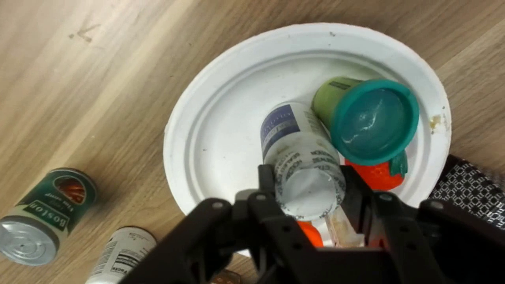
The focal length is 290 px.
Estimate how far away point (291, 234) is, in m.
0.094
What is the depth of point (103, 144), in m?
0.239
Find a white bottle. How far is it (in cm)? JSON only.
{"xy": [300, 153], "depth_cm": 15.1}
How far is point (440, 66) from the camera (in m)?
0.207
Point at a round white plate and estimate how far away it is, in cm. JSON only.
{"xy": [270, 71], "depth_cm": 20.2}
